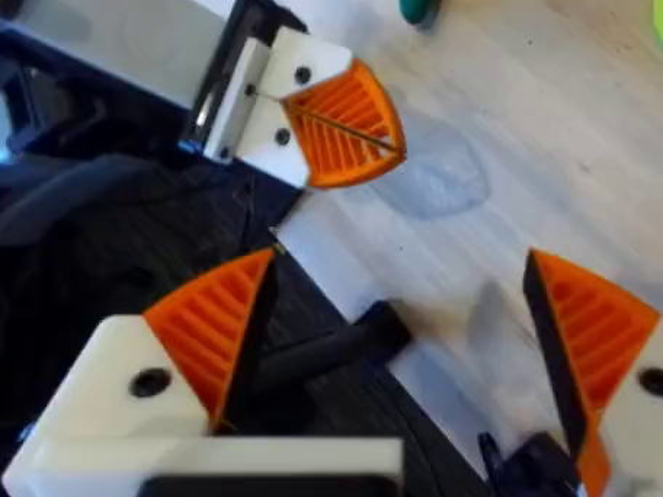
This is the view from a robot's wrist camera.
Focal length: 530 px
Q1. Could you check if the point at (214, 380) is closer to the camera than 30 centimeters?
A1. yes

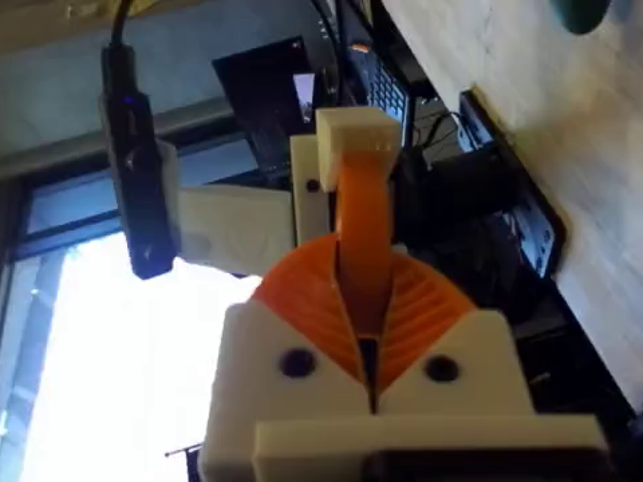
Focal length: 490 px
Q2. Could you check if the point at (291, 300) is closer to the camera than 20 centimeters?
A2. yes

